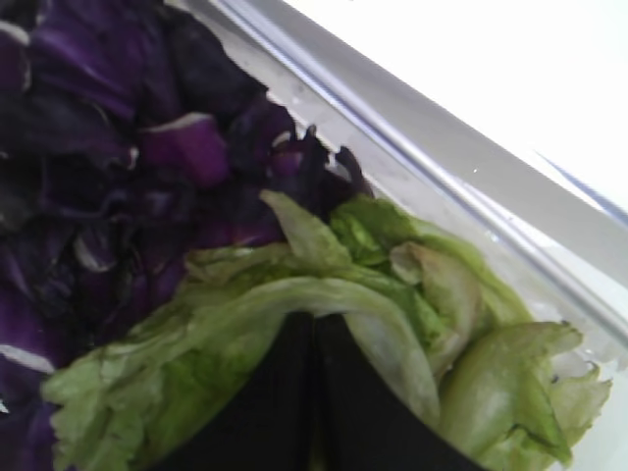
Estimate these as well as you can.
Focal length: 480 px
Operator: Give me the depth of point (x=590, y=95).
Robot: 13 centimetres
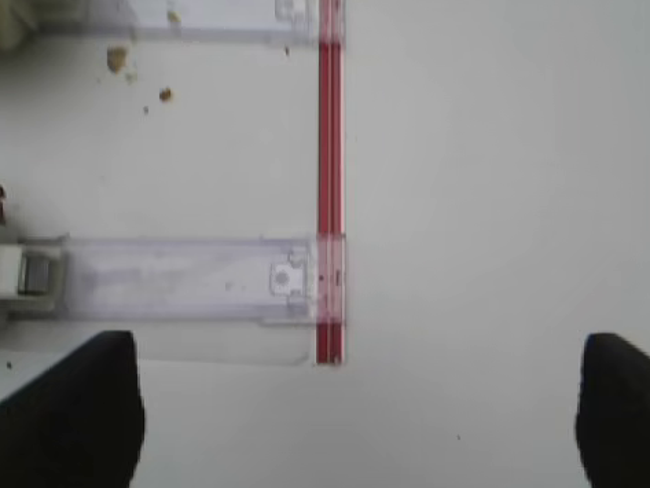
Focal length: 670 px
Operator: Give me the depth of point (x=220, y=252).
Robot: 29 centimetres
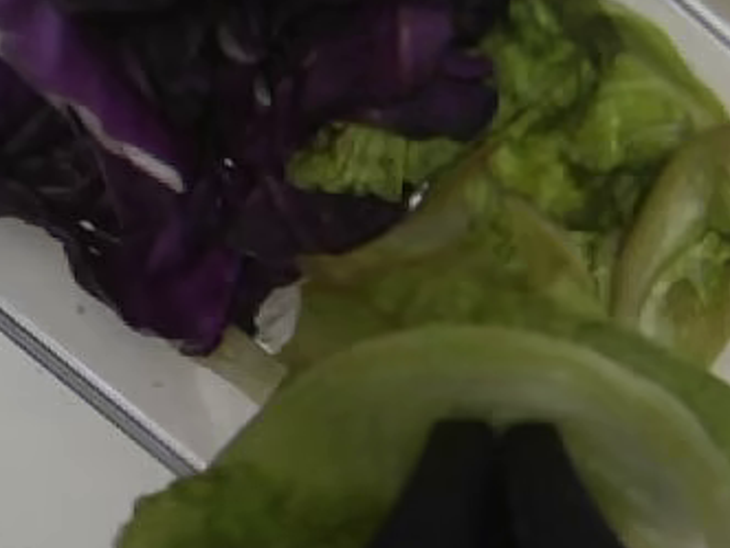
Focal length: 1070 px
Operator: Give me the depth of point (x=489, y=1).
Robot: 23 centimetres
